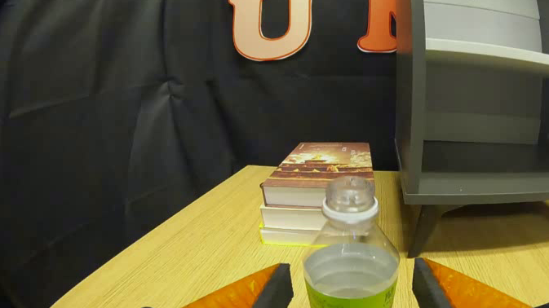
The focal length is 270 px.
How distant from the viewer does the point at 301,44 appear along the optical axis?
0.741m

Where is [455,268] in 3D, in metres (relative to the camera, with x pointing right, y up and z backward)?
(0.258, -0.205, -0.288)

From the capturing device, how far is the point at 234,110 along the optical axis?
959mm

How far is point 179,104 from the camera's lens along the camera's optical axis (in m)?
0.960

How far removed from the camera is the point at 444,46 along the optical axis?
23.5 cm

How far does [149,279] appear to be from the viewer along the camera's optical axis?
1.191 feet

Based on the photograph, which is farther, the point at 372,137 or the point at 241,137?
the point at 241,137

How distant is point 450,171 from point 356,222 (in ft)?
0.982

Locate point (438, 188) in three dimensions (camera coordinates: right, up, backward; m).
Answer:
(0.212, -0.054, -0.290)

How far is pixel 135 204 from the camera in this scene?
0.820 m

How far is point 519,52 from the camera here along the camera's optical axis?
0.186 metres

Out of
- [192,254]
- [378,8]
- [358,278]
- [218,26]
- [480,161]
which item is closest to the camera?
[358,278]

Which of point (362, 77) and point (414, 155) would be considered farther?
point (362, 77)

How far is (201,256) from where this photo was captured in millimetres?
436

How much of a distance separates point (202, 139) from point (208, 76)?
0.285 m

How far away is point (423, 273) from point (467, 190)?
0.767 feet

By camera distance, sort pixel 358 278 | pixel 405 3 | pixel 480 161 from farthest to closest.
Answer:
pixel 480 161
pixel 405 3
pixel 358 278

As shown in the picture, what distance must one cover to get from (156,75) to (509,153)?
3.602 ft

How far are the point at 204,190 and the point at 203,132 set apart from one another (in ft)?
0.874

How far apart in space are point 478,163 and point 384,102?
1.300 feet

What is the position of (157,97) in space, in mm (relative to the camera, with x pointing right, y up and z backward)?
(-451, 227, -887)

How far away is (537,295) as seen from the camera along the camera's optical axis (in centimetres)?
16.2

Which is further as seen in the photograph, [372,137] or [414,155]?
[372,137]
